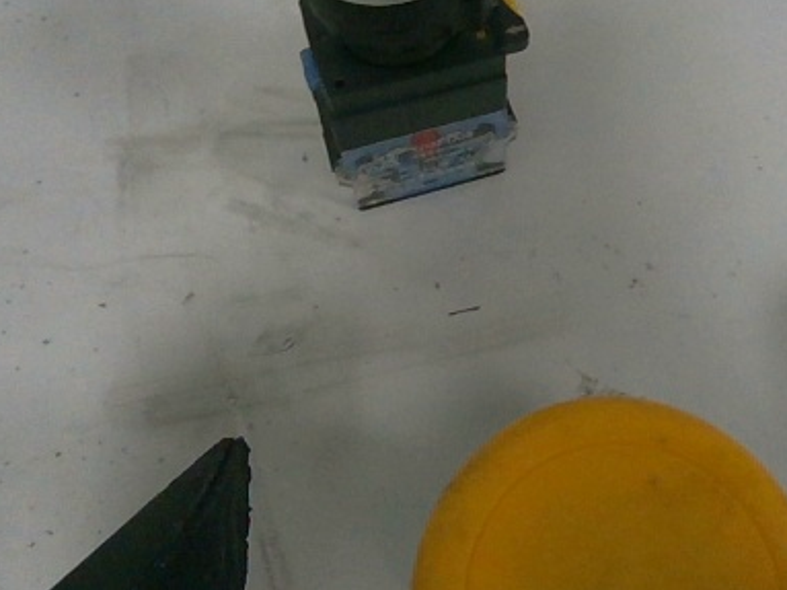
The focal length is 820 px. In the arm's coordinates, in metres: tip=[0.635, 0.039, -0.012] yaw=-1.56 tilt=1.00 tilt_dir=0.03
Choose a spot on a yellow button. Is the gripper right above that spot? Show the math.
Yellow button: at (621, 566)
Spot straight below the gripper: (548, 440)
Gap right in the picture ≈ 0.005 m
Gap up in the picture ≈ -0.017 m
Picture right, in the arm's axes = (cos(yaw), sin(yaw)) = (cos(-1.56), sin(-1.56)) = (0.011, -1.000)
Picture up, in the arm's axes = (-sin(yaw), cos(yaw)) = (1.000, 0.011)
Move = gap right × picture right + gap up × picture up = 0.005 × (0.011, -1.000) + (-0.017) × (1.000, 0.011) = (-0.017, -0.005) m
Goal = tip + move = (0.635, 0.039) + (-0.017, -0.005) = (0.618, 0.034) m
Distance to move = √((-0.017)² + (-0.005)²) = 0.018 m
Lined up (within 0.02 m)? 0.018 < 0.02, so yes
